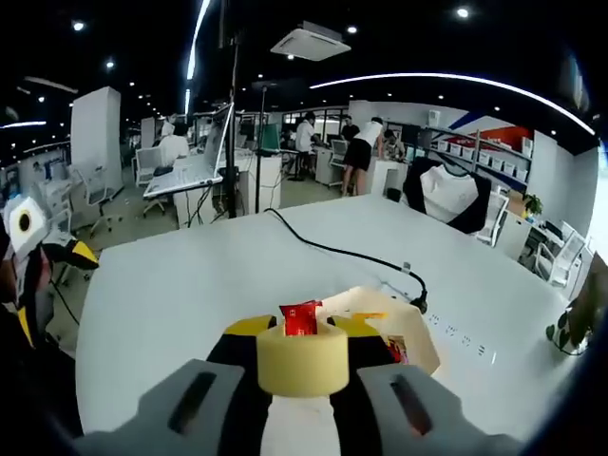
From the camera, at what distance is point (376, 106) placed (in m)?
4.541

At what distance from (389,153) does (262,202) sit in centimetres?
291.8

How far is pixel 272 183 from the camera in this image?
80.12 inches

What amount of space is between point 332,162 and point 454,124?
10.530 ft

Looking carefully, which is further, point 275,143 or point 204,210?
point 204,210

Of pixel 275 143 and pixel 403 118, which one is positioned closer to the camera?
pixel 275 143

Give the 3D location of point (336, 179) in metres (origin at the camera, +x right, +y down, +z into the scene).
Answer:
(0.719, -0.964, 3.944)

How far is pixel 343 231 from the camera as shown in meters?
0.572

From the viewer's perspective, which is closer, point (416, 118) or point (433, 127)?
point (433, 127)

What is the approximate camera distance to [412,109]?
382.6cm

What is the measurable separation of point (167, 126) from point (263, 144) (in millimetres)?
1961

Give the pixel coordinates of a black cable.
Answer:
(332,249)

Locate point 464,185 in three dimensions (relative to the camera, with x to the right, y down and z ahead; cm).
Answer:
(75.0, -18.8, 68.2)

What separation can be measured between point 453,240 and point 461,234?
0.405 feet

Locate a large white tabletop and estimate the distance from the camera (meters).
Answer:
(191, 284), 0.324 meters

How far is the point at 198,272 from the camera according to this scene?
1.173 feet

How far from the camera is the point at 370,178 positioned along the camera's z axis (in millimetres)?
3148

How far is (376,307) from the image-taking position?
0.935 feet

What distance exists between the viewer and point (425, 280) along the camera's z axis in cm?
37.2
